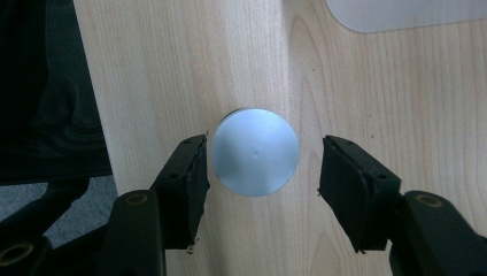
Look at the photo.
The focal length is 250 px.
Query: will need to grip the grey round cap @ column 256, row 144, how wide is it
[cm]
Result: Somewhere near 3.9 cm.
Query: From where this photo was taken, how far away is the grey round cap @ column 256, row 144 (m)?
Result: The grey round cap @ column 256, row 144 sits about 0.109 m away.
